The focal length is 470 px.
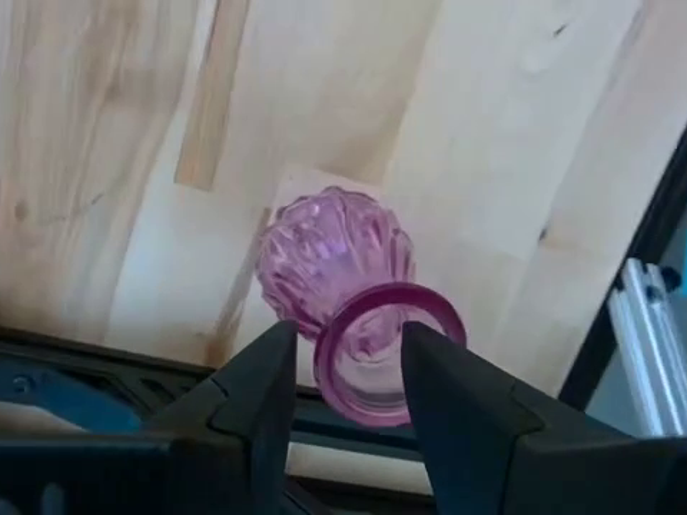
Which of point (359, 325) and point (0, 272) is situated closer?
point (359, 325)

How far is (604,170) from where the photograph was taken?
23.2cm

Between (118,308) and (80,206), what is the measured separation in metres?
0.047

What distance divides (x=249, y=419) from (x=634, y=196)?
9.61 inches

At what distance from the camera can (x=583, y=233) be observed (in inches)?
9.44

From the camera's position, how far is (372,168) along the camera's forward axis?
20.7 centimetres

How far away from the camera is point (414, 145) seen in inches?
8.18

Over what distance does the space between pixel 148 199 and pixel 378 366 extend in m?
0.128

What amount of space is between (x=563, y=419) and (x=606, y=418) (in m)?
0.231

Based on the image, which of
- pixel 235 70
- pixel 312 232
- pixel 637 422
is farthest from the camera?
pixel 637 422

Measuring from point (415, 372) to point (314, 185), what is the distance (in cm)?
12.5

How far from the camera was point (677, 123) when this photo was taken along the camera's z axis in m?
0.233

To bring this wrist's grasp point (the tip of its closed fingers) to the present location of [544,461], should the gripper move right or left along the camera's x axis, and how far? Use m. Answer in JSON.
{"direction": "right", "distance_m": 0.020}

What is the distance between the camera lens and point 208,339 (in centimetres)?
21.3

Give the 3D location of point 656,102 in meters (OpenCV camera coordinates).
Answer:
(0.147, -0.073, 0.227)

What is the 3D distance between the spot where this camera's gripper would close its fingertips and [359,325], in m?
0.005

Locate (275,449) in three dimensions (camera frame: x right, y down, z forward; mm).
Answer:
(-11, 31, 74)

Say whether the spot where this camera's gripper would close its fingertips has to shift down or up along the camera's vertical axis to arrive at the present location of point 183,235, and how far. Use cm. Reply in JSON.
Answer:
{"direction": "up", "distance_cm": 3.0}

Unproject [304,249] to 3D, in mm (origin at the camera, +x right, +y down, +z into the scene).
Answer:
(-13, -2, 146)

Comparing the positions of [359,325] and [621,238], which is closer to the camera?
[359,325]

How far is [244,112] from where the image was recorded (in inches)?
7.41

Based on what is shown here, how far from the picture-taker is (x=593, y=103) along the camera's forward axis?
22.0 centimetres

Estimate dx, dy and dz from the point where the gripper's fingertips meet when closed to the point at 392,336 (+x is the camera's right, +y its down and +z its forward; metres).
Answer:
(0.009, 0.000, 0.007)

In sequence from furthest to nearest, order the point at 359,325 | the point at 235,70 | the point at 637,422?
the point at 637,422, the point at 235,70, the point at 359,325

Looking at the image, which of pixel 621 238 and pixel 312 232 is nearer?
pixel 312 232

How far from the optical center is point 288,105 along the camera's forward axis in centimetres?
19.1

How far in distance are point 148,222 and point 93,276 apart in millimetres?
34
